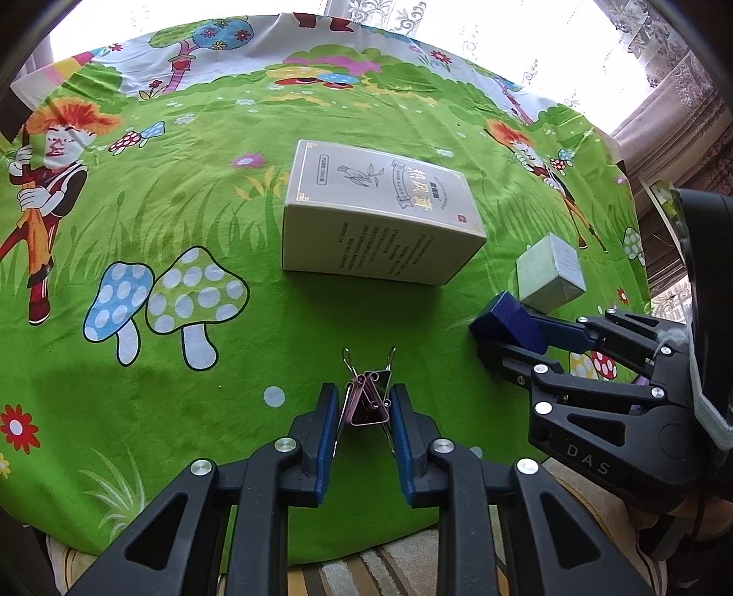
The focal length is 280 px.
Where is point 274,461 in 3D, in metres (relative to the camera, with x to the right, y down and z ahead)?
(-0.024, 0.040, 0.069)

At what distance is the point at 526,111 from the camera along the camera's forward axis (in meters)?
0.384

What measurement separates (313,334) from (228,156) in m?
0.152

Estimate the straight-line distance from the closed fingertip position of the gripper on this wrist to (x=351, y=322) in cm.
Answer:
3.6

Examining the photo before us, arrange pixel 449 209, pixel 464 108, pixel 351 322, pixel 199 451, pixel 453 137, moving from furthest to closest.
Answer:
1. pixel 464 108
2. pixel 453 137
3. pixel 351 322
4. pixel 449 209
5. pixel 199 451

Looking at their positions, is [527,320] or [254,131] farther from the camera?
[254,131]

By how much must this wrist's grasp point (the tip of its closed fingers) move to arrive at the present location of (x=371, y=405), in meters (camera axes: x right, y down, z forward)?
(0.004, 0.000, -0.024)

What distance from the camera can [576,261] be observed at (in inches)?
6.36

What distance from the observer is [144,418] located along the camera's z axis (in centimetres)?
9.8

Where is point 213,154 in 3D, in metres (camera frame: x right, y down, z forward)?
(-0.112, -0.124, 0.167)

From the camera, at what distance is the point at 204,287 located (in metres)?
0.131

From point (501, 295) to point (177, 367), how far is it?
0.577ft

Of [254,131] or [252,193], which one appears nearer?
[252,193]

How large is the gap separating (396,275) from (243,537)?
0.139m

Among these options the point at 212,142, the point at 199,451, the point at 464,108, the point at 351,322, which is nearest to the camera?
the point at 199,451

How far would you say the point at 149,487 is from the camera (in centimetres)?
8.7

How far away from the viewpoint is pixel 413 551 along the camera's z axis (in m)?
0.103

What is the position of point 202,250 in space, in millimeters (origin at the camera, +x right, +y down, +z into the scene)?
(-89, -37, 137)

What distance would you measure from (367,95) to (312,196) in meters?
0.265

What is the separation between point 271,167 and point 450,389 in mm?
187

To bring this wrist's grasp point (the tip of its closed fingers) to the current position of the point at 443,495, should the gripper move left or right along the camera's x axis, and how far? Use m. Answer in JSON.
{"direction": "right", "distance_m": 0.022}

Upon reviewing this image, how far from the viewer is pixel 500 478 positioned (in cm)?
6.4

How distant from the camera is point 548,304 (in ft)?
0.573

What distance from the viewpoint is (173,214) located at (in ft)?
0.464

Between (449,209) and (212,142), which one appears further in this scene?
(212,142)

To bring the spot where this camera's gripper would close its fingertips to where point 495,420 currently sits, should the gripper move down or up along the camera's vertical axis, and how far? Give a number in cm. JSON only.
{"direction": "down", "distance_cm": 2.7}

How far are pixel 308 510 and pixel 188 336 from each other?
0.329 ft
